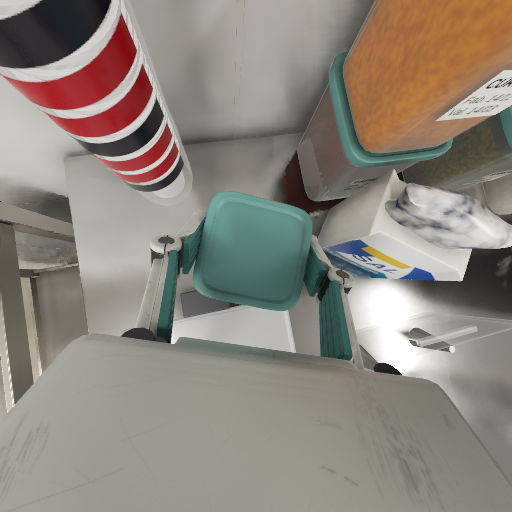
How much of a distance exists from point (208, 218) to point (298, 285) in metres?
0.082

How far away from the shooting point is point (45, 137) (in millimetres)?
242

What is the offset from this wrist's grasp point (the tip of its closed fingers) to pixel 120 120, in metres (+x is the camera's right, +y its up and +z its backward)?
(-0.080, 0.071, 0.046)

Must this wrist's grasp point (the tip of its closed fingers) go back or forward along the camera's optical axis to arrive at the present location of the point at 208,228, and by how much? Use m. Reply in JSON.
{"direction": "back", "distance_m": 0.023}

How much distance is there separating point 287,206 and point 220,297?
0.083m

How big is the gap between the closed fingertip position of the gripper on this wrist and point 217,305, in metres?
0.133

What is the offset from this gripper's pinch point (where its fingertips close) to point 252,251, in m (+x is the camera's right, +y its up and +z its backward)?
(-0.001, -0.007, 0.018)

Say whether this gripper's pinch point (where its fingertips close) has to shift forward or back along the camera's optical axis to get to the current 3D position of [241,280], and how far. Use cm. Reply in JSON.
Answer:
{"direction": "back", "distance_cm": 2.1}

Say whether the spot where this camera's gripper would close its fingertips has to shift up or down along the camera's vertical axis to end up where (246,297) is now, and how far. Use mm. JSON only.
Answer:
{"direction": "down", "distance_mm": 40}

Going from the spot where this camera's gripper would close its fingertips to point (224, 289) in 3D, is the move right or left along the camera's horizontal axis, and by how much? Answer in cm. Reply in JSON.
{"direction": "left", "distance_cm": 2.1}

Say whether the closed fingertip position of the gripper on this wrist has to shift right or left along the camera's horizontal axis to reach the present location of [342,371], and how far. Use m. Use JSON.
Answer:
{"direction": "right", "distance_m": 0.024}

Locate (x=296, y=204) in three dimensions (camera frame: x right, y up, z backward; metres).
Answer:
(0.060, 0.076, -0.307)

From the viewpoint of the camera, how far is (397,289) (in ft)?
1.040

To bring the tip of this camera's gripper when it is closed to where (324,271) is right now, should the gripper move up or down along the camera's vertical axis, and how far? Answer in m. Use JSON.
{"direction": "down", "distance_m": 0.021}

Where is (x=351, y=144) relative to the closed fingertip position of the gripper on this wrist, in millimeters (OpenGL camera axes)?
(86, 89, -13)

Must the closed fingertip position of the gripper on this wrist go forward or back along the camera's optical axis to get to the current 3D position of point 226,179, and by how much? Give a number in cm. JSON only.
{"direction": "forward", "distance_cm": 12.5}

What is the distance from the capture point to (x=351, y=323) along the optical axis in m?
0.106

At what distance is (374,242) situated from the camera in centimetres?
20.1

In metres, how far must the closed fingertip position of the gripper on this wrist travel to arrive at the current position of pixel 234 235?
0.025

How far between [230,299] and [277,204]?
78 mm
